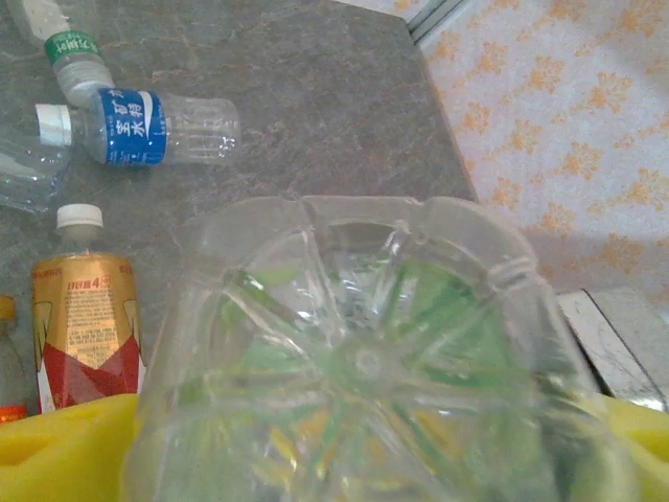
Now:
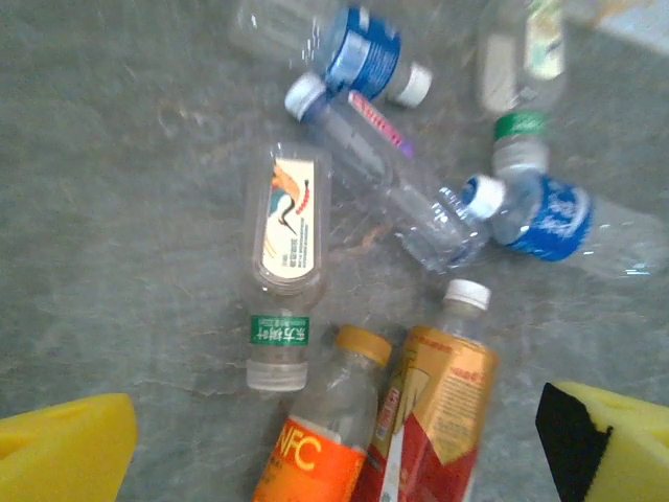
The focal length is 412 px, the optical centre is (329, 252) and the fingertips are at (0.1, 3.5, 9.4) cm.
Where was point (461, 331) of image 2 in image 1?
[81, 251]
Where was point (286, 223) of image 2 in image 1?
out of view
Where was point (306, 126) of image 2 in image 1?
out of view
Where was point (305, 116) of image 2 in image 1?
out of view
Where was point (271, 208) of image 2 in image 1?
out of view
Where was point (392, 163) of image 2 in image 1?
out of view
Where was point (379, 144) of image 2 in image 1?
out of view
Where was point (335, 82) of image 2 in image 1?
out of view
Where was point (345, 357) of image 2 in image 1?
out of view
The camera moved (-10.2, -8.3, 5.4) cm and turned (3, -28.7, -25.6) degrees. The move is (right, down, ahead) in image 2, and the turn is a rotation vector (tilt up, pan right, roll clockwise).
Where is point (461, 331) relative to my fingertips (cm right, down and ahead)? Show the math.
In image 1: (81, 251)
Lens distortion: small
Without the rotation = (81, 251) rotated by (-3, 28.7, 25.6) degrees = (323, 221)
Parallax in x = 323 - 461 = -138 px
Pixels from centre = 323 - 329 = -6 px
Depth = (focal length * move right - pixels from centre * move ahead) / parallax = (412 * (-10.2) - (-6) * 5.4) / (-138) = (-4202.4 - (-32.4)) / (-138) = -4170 / (-138) = 30.2 cm
Right of the camera = (x - centre x) * depth / focal length = (461 - 329) * 30.2 / 412 = 9.7 cm
Down from the camera = (y - centre y) * depth / focal length = (331 - 252) * 30.2 / 412 = 5.8 cm
From the fingertips = (right, down, depth) - fingertips = (9.7, 5.8, 30.2) - (0.1, 3.5, 9.4) = (9.6, 2.3, 20.8) cm
Between the fingers? no
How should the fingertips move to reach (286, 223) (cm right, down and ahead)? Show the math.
In image 1: out of view, so can't triangulate
Depth by eye ≈ 26.1 cm
Right of the camera = (x - centre x) * depth / focal length = (286 - 329) * 26.1 / 412 = -2.7 cm
Down from the camera = (y - centre y) * depth / focal length = (223 - 252) * 26.1 / 412 = -1.8 cm
From the fingertips = (right, down, depth) - fingertips = (-2.7, -1.8, 26.1) - (0.1, 3.5, 9.4) = (-2.8, -5.3, 16.7) cm
Between the fingers? no
